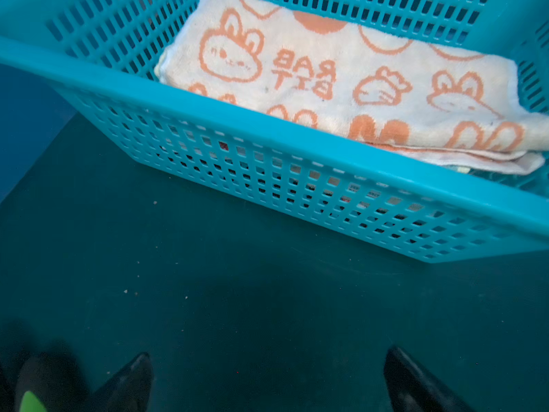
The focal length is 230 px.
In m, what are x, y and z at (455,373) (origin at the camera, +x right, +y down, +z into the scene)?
(0.118, 0.102, 0.148)

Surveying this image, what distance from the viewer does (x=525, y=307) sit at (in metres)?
0.173

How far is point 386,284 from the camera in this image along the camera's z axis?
0.173 m

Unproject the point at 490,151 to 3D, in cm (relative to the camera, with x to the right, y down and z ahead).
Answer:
(14.6, -3.4, 16.3)

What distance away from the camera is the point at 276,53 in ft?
0.691

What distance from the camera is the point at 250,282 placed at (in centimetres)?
16.6

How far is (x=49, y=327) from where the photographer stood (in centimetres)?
14.3

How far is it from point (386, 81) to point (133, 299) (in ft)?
0.825

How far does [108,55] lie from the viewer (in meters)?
0.187

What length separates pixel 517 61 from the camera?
21.3cm

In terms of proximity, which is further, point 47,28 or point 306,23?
point 306,23

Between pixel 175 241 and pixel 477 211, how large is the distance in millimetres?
180

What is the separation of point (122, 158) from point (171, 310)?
0.469 feet

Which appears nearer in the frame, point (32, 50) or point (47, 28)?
point (32, 50)

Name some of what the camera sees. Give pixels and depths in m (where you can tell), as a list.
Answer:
- cream towel (334, 78): 0.202 m
- teal basket (49, 60): 0.113 m
- towels (476, 156): 0.164 m
- green glove (31, 403)

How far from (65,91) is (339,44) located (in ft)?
0.684

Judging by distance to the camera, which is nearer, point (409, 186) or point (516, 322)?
point (409, 186)

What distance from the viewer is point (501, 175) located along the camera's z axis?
175 mm
